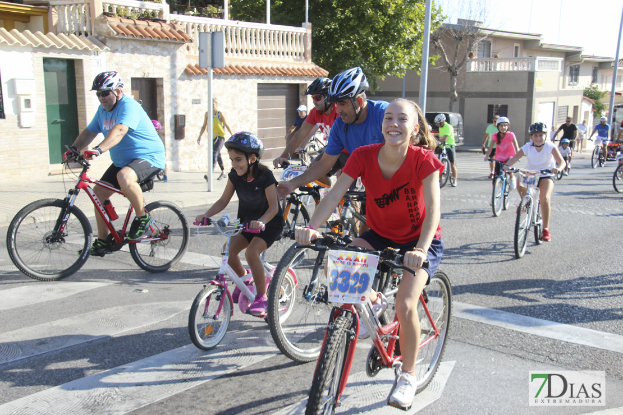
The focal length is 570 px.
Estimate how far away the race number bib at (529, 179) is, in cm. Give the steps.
Opposite edges: (519, 179), (539, 179)
Physical span: about 27.3 cm
Apparent span = 539 - 519 = 20 px
Distance = focal length * physical span / apparent span = 570 * 27.3 / 20 = 778.0 cm
